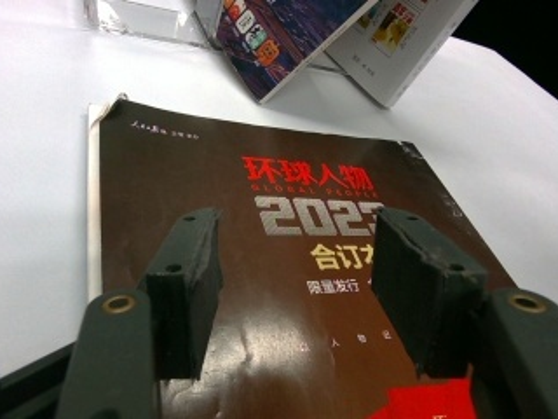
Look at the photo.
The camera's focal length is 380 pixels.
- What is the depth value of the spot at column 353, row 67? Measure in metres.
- 0.313 m
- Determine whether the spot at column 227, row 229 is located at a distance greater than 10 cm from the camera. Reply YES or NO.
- YES
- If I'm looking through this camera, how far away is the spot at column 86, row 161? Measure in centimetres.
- 15.9 cm
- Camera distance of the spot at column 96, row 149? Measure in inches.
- 6.2 in
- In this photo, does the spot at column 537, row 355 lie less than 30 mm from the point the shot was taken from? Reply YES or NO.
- NO
